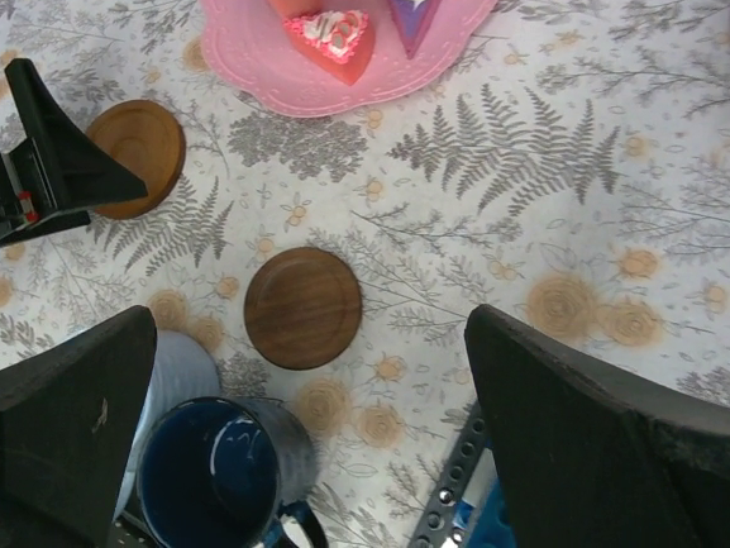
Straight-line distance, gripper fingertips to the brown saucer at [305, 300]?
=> About 25.0 cm
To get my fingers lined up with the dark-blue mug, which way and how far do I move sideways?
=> 5.8 cm to the left
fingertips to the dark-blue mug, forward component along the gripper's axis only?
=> About 3.9 cm
